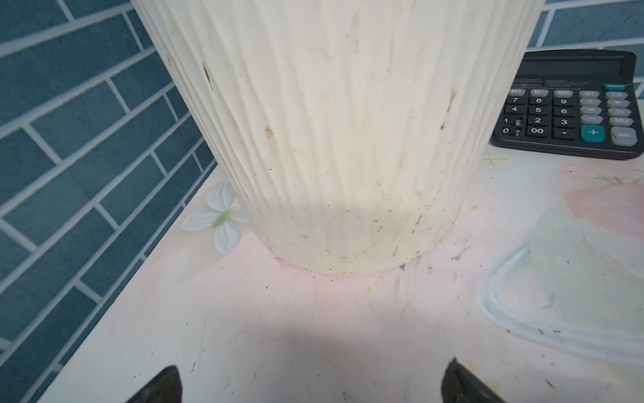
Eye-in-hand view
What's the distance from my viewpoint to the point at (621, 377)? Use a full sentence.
As far as I can tell, the point at (621, 377) is 0.150 m from the camera.
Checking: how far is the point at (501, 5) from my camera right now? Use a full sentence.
The depth at the point at (501, 5) is 0.115 m.
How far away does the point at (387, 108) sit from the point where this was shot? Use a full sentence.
Along the camera's viewing axis, the point at (387, 108) is 0.124 m out.
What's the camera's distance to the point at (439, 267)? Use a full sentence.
From where the picture was taken, the point at (439, 267) is about 0.213 m away.
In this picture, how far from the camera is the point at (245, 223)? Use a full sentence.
The estimated depth of the point at (245, 223) from the camera is 0.281 m.
